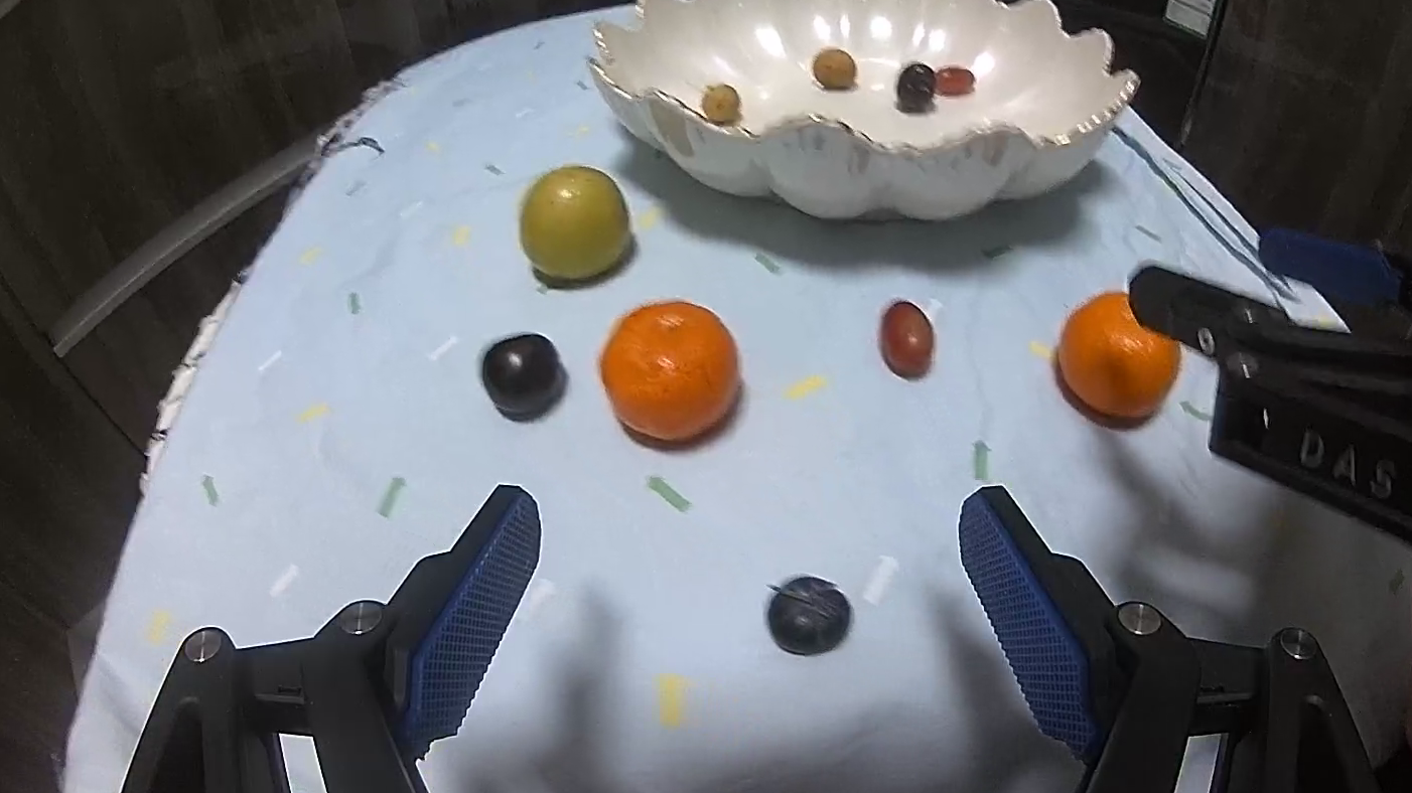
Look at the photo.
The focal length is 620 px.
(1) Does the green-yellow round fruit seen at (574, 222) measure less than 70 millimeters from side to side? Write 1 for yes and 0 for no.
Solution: 1
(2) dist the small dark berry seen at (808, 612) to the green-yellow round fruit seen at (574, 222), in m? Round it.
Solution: 0.17 meters
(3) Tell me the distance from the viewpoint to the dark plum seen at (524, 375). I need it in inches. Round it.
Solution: 8 inches
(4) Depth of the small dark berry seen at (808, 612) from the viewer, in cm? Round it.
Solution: 14 centimeters
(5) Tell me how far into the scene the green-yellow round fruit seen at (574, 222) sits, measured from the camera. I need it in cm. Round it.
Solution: 24 centimeters
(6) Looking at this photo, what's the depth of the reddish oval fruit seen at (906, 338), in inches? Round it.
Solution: 8 inches
